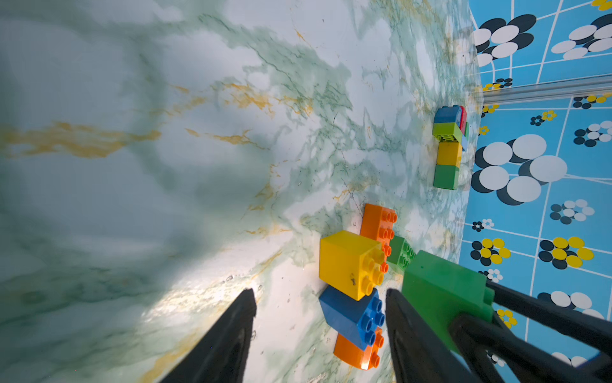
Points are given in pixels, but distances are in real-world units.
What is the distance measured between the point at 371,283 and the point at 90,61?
18.6 centimetres

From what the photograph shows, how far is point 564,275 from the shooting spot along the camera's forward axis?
22.43 inches

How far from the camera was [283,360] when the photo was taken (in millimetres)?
159

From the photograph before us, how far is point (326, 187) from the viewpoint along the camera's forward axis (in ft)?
0.577

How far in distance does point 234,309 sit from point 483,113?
0.970 m

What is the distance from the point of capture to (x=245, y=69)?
0.383 ft

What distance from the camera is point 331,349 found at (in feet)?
0.667

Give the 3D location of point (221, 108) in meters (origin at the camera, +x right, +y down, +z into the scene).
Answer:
(-0.048, -0.035, 0.110)

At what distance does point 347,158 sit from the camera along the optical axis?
193mm

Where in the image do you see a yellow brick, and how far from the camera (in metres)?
[348, 262], 0.157 metres

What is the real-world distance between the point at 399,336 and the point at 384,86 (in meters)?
0.213

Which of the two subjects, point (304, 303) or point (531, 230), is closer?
point (304, 303)

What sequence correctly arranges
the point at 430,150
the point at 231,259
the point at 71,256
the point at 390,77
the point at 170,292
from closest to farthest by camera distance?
the point at 71,256 → the point at 170,292 → the point at 231,259 → the point at 390,77 → the point at 430,150

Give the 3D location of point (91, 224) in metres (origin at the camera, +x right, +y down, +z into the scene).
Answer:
(-0.084, 0.016, 0.080)

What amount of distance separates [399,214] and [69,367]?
0.965 feet

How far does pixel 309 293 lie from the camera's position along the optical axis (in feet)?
0.570

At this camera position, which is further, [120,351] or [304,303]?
[304,303]

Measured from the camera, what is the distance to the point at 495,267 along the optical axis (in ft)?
2.166

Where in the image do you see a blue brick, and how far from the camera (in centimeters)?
[351,312], 16.5 centimeters
